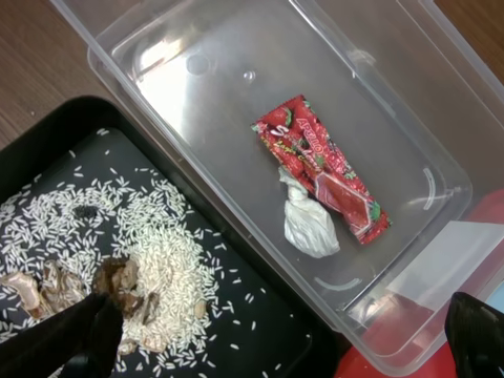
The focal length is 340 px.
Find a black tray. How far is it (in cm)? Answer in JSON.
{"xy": [35, 155], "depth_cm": 24.5}
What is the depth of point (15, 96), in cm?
26.6
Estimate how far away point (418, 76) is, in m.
0.276
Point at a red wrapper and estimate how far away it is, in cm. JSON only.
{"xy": [291, 130], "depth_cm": 28.0}
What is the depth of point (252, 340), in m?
0.271
